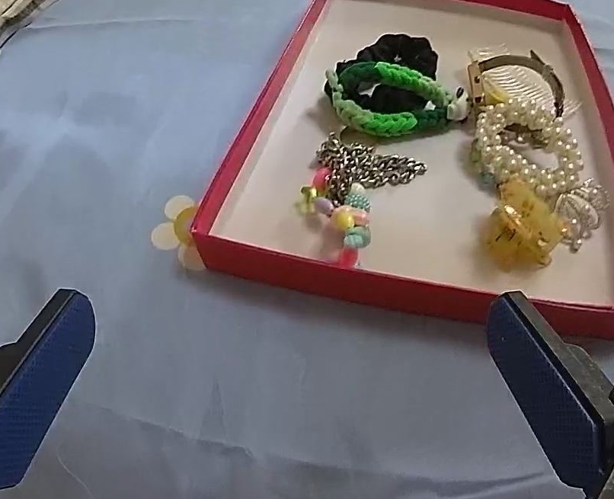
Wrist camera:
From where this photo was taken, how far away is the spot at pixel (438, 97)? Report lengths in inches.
10
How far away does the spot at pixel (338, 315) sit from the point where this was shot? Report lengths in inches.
8
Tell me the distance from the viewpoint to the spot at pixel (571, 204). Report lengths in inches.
9
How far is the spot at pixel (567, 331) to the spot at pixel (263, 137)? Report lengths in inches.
7
